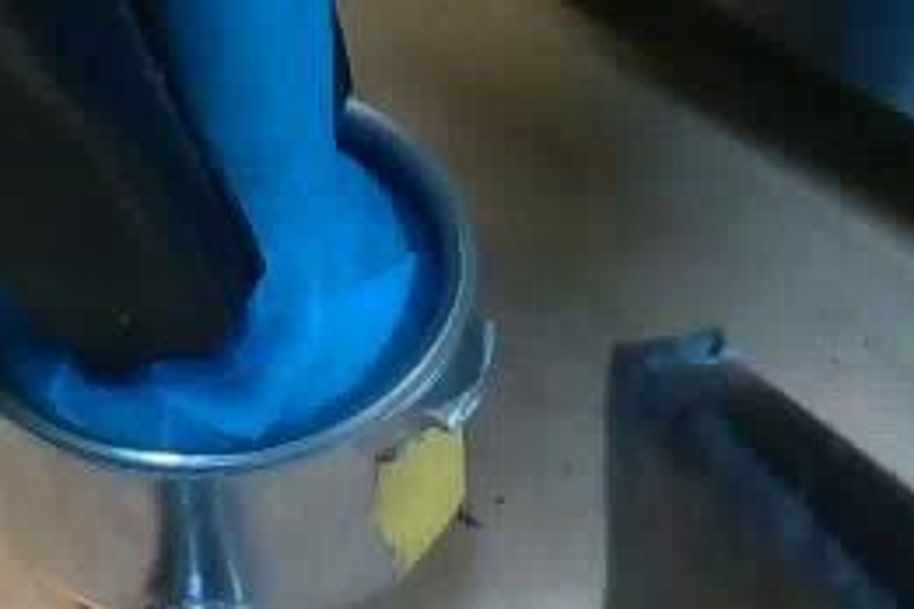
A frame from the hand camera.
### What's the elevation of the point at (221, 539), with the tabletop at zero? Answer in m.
0.03

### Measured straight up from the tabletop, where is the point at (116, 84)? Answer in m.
0.08

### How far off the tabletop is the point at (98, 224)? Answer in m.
0.07

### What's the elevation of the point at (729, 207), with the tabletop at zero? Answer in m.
0.00

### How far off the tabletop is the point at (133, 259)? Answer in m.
0.07

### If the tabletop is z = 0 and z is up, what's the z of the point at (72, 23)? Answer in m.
0.09

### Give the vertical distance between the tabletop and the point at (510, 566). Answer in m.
0.00

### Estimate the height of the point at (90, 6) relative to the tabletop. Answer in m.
0.09

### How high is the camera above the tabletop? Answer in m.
0.23

